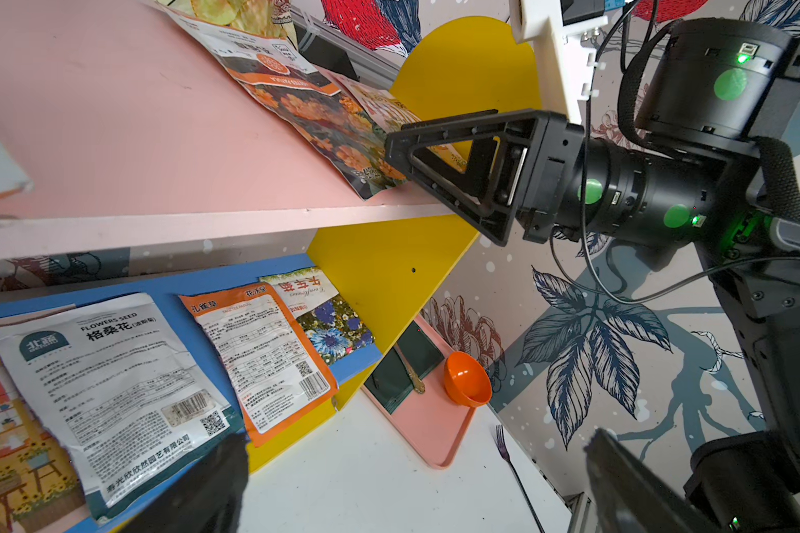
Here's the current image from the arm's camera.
**Question:** If the white packet at column 114, row 385 and the orange-edged packet at column 278, row 373 were accidentally swapped, on which side of the white packet at column 114, row 385 would the orange-edged packet at column 278, row 373 then be, left or right?
**Answer:** Left

**Question:** To slide the white packet at column 114, row 385 until it touches the orange-edged packet at column 278, row 373, which way, left or right, must the white packet at column 114, row 385 be pushed as seen in the image?
**Answer:** Right

